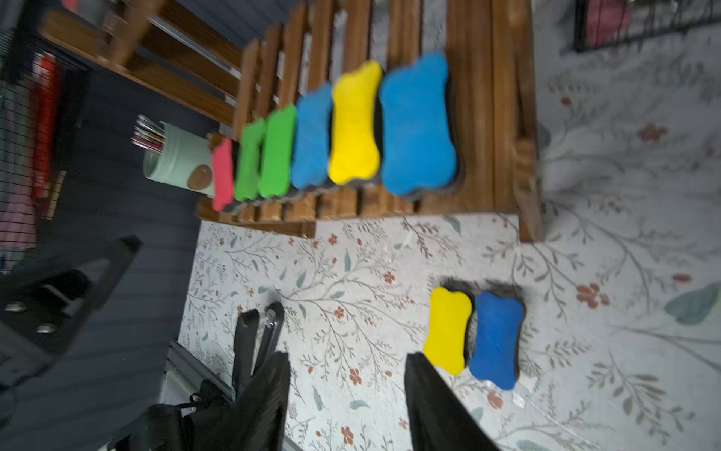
Does the width of the yellow eraser seen at column 444, row 343 exceed 0.02 meters? Reply YES or NO. YES.
